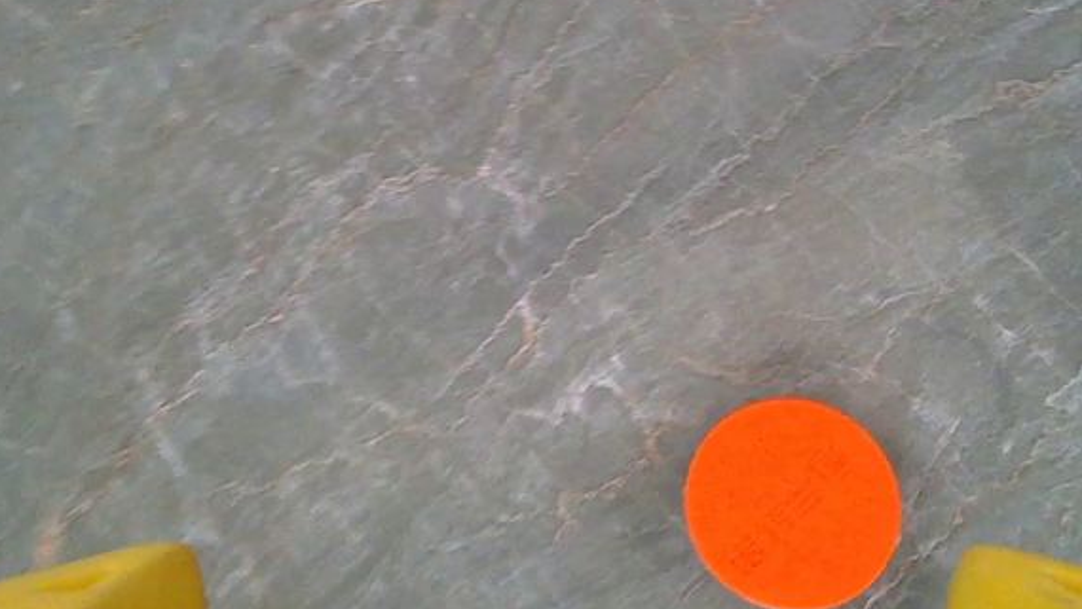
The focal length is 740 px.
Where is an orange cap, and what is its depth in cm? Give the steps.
Pixel: (792, 494)
Endpoints: (695, 457), (890, 554)
Span in pixels = √((890 − 695)² + (554 − 457)²) = 218 px
True span ≈ 5.0 cm
Depth = focal length × true span / span in pixels = 740 × 5.0 / 218 = 17.0 cm
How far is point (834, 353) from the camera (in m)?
0.20
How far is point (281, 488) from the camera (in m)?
0.24
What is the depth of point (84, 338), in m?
0.27
